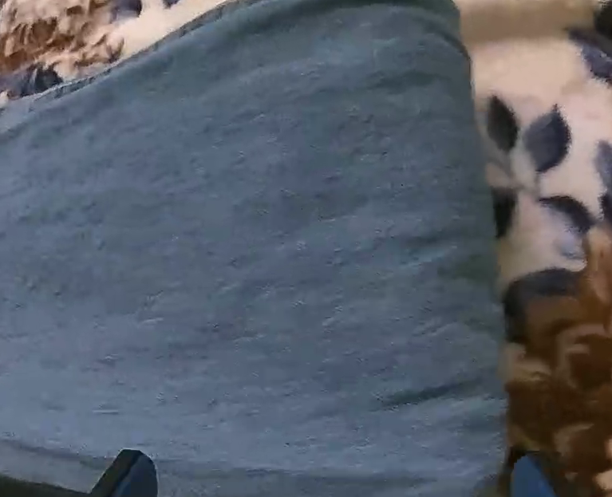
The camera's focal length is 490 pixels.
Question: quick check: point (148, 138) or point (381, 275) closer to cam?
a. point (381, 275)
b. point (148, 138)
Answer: a. point (381, 275)

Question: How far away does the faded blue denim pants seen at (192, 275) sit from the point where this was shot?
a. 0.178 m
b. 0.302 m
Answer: a. 0.178 m

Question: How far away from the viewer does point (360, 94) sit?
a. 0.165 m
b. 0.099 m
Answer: a. 0.165 m

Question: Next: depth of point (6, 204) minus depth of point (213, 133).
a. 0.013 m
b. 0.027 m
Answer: b. 0.027 m

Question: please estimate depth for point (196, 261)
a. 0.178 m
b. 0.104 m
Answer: a. 0.178 m

